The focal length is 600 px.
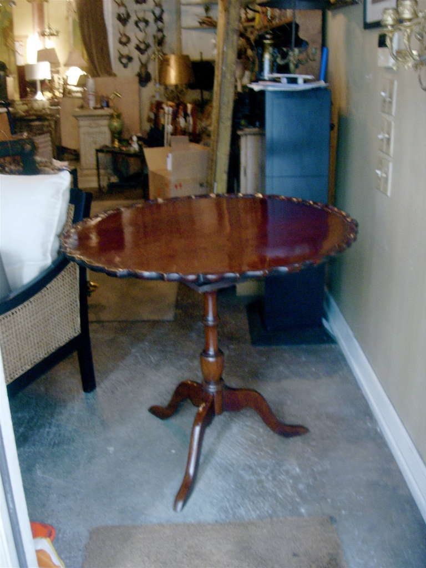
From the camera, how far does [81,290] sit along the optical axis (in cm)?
242

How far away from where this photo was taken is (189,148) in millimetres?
4062

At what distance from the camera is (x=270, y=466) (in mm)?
2043

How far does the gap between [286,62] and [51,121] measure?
531cm

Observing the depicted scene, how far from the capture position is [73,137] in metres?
7.79

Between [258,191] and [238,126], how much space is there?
40 centimetres

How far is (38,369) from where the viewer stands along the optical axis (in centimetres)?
221

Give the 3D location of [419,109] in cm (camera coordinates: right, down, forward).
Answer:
(64, -54, 184)

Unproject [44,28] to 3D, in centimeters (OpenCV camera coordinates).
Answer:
(-269, -409, 952)

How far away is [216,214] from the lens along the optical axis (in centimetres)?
218

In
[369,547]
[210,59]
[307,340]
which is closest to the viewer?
[369,547]

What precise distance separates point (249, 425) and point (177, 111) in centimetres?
448

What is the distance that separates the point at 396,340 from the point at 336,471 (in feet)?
1.64

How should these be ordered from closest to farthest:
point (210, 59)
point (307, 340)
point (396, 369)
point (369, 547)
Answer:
point (369, 547) → point (396, 369) → point (307, 340) → point (210, 59)

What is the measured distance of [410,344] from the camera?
6.43 feet

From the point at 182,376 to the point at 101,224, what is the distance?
0.87 m

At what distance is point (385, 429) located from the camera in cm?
217

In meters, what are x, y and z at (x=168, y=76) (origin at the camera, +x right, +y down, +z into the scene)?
(-0.47, -2.23, 6.39)

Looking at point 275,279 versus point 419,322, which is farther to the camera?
point 275,279

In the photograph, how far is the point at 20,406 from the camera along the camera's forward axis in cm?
247

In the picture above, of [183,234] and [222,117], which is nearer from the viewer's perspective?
[183,234]

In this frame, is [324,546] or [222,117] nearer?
[324,546]

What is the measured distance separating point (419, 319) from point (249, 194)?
884 mm
